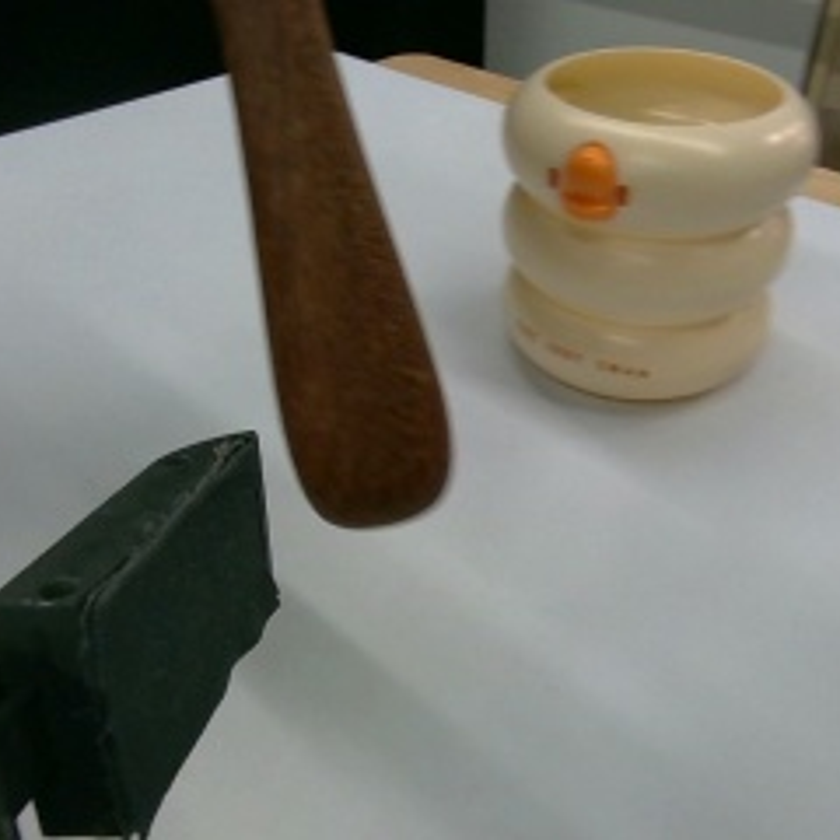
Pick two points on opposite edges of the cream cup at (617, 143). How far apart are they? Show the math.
Physical span ≈ 9.8 cm
Opposite edges: (505, 143), (817, 143)
Span in pixels = 817 - 505 = 312 px
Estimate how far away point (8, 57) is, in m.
0.746
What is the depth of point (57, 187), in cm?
41.1
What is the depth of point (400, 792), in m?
0.175
